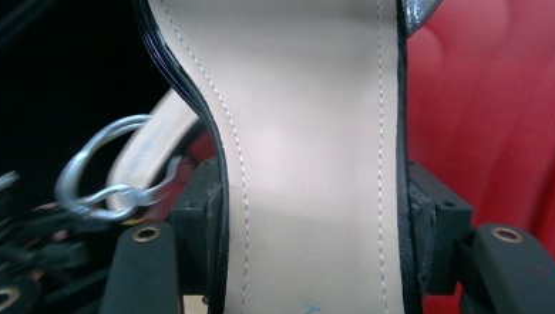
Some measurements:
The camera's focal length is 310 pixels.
What distance separates pixel (345, 49) from pixel (56, 40)?
a: 47.8 cm b: 23.9 cm c: 191.4 cm d: 95.6 cm

d

Check which of pixel (289, 66) and pixel (51, 50) is farther from the camera.
a: pixel (289, 66) b: pixel (51, 50)

b

5 cm — is pixel (345, 49) closer than that to the camera?
a: Yes b: No

b

Pick the farther one: pixel (56, 40) or pixel (278, 63).
a: pixel (56, 40) b: pixel (278, 63)

a

What distance separates pixel (337, 30) from the camera?
a: 13.5 cm b: 3.1 cm c: 5.1 cm d: 8.3 cm

d

Give me the depth of pixel (283, 111).
a: 8.5 cm b: 12.3 cm

a

